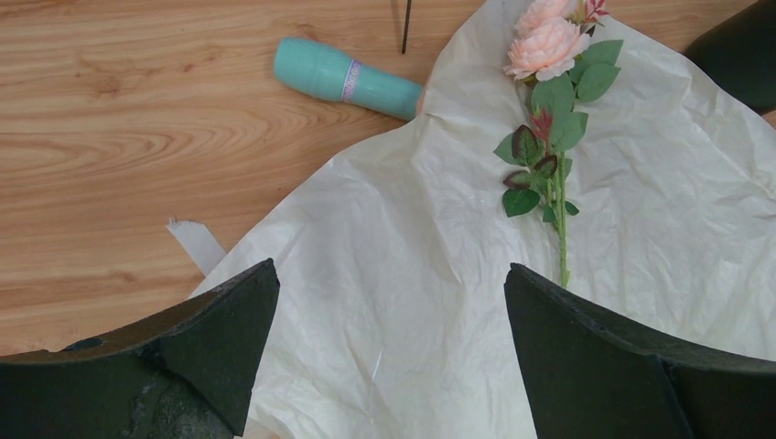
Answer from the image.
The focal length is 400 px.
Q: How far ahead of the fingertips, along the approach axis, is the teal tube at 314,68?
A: 22.2 cm
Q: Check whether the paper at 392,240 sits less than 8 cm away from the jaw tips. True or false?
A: false
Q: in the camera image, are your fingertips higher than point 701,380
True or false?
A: true
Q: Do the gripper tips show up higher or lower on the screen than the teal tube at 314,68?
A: lower
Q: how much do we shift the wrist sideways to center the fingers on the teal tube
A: 6.6 cm left
